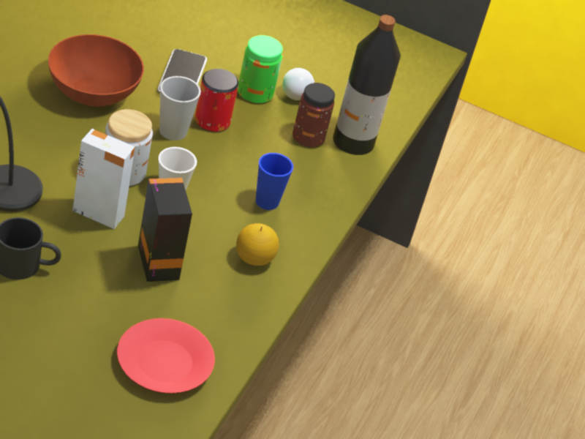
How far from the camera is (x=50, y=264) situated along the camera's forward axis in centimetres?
278.0

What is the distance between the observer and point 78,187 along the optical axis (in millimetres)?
2875

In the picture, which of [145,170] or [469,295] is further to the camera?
[469,295]

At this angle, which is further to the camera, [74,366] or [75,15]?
[75,15]

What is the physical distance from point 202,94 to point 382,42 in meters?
0.374

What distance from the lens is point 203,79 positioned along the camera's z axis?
309.8 centimetres

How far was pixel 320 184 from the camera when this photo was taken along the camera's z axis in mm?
3102

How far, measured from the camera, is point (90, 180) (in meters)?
2.852

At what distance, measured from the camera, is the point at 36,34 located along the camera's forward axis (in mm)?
3277

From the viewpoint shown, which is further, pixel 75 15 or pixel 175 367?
pixel 75 15

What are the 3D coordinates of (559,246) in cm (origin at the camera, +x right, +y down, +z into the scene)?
(69.0, 7.1, 404.1)

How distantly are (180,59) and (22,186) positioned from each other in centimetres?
54.0

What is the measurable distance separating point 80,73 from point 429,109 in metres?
0.744

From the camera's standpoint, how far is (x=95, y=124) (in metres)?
3.108

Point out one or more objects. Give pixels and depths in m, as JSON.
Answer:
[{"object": "bottle", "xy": [368, 90], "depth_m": 3.073}]

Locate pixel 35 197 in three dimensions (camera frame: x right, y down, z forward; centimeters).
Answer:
(-47.7, -4.0, 290.1)

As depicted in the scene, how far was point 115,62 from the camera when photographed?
3.214 m

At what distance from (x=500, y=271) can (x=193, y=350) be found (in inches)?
55.36
